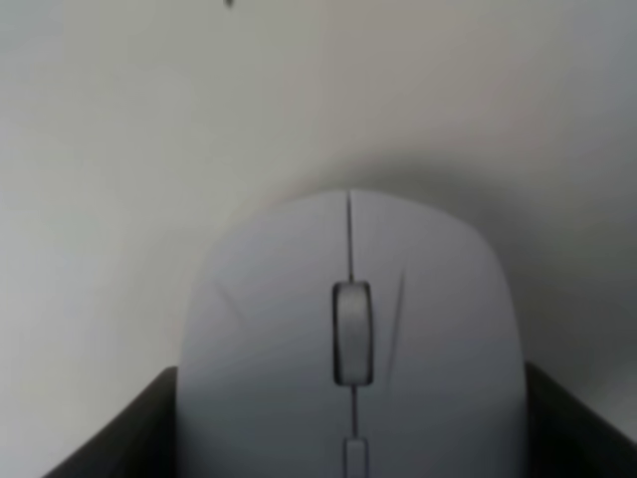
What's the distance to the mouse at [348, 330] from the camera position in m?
The camera is 0.093m from the mouse at [348, 330].
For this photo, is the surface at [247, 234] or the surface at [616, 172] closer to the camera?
The surface at [247, 234] is closest.
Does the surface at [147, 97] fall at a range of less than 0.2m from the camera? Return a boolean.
True
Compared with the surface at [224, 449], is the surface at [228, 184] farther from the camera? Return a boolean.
True
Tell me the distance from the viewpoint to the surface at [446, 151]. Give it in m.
Approximately 0.120m.
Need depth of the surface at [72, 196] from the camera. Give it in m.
I'd estimate 0.121m.
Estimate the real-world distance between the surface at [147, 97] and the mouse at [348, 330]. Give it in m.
Around 0.061m, point to point.
